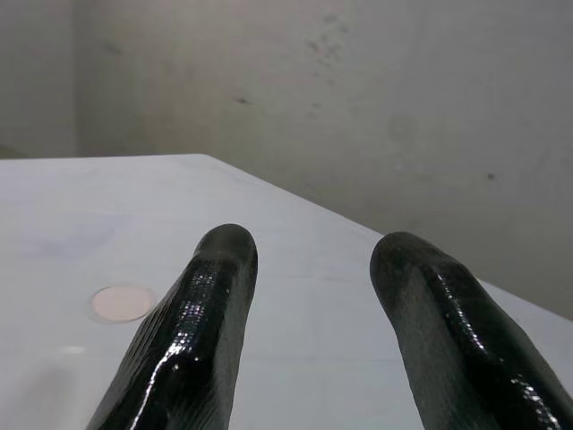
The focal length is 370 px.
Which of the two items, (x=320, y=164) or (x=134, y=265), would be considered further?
(x=320, y=164)

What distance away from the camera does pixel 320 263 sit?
450 mm

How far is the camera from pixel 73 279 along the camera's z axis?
1.068 ft

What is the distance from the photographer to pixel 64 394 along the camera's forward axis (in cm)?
22.2

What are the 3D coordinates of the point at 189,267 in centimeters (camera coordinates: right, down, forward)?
(-2.0, 1.1, 7.2)

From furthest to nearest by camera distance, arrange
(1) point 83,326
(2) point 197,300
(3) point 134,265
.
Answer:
1. (3) point 134,265
2. (1) point 83,326
3. (2) point 197,300

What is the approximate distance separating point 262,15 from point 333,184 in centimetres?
42.7

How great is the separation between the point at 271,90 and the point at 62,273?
66.0 centimetres

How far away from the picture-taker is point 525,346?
61 millimetres

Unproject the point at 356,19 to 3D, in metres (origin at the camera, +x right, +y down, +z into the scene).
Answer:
(0.142, -0.412, 0.770)

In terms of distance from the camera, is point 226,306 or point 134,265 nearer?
point 226,306

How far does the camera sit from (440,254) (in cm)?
8.1

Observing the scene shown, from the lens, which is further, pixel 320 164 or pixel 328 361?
pixel 320 164

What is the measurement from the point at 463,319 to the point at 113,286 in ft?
1.09

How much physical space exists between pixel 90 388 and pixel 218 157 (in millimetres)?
826

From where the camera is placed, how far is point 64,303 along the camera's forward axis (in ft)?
0.97

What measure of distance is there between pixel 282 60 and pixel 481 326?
0.86 metres

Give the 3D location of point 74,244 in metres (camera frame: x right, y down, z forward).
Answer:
(-0.228, 0.033, 0.380)

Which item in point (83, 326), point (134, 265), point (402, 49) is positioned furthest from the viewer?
point (402, 49)

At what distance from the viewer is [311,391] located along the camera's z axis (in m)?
0.27

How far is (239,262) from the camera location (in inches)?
3.00

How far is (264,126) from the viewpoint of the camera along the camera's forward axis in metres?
0.89

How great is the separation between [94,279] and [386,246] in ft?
1.05
